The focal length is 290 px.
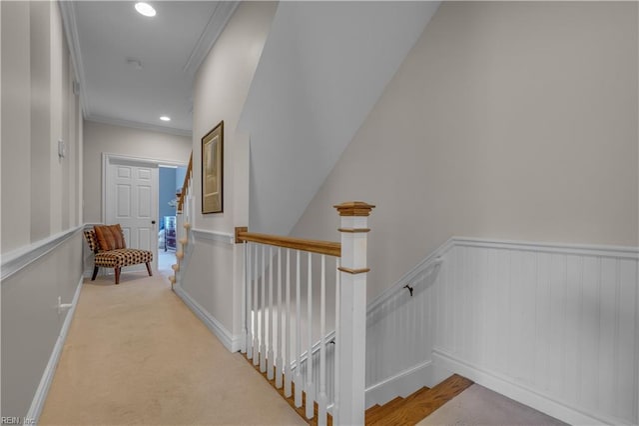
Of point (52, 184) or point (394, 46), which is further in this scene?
point (394, 46)

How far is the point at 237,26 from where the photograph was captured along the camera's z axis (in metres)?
2.27

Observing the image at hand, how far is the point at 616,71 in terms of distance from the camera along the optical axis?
57.2 inches

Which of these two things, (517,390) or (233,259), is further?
(233,259)

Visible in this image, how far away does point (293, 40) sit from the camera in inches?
77.1

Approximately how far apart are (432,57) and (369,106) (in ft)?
2.05

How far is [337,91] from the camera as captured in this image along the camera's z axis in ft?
8.00

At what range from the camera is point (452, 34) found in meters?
2.12

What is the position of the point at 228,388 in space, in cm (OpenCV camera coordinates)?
(-55, 106, 176)

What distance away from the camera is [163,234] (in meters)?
9.15

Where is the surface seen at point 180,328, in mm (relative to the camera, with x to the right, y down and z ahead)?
(-1262, 1045, 2623)

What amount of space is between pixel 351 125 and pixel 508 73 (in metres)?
1.27

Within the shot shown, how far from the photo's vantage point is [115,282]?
4.15 metres

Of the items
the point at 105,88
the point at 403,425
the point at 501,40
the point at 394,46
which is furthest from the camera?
the point at 105,88

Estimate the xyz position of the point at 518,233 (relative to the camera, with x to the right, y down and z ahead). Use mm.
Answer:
(1240, 127, 1802)

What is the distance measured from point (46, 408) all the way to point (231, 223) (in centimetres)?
143

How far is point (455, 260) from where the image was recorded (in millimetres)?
2084

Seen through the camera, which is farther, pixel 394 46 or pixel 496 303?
pixel 394 46

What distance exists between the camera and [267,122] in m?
2.33

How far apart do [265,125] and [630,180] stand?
2240 mm

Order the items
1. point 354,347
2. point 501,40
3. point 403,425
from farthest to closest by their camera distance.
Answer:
point 501,40
point 403,425
point 354,347

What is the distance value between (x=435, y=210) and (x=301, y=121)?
133cm

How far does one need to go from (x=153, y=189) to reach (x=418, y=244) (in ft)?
15.9
